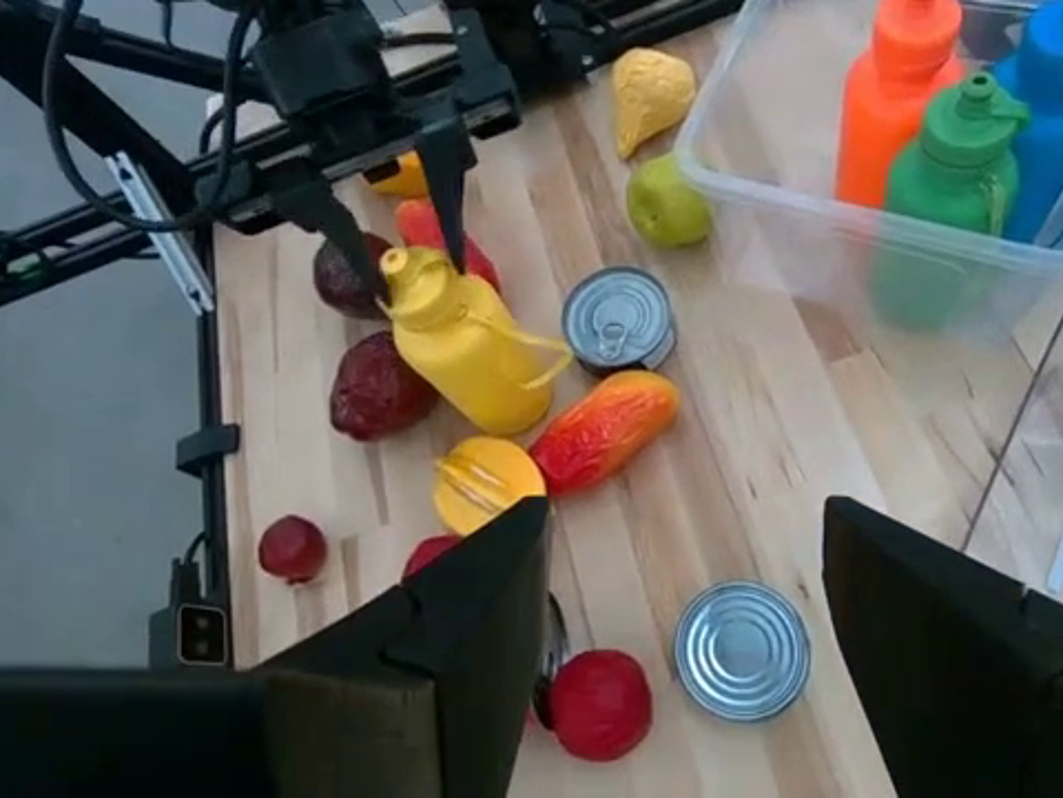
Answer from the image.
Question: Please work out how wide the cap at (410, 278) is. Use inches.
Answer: 1.3in

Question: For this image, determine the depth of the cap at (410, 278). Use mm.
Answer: 406mm

